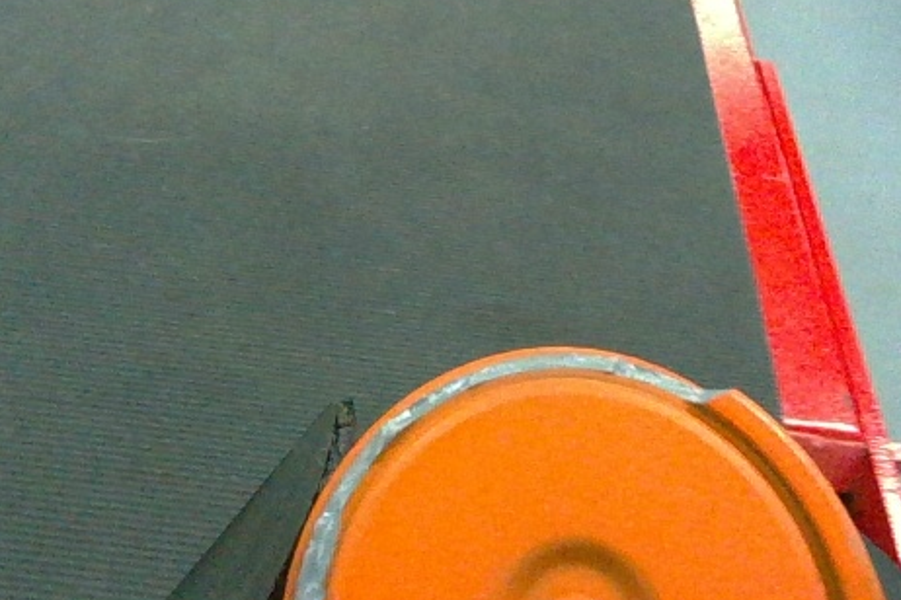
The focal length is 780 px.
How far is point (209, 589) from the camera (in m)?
0.06
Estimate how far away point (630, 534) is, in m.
0.06
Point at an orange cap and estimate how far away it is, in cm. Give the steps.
Pixel: (589, 526)
Endpoints: (314, 503), (841, 503)
Size in the image = 841 - 314 = 527 px
True size ~ 4.5 cm
Distance from the camera = focal length * true size / size in the image = 780 * 4.5 / 527 = 6.7 cm
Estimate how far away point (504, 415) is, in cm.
6.6
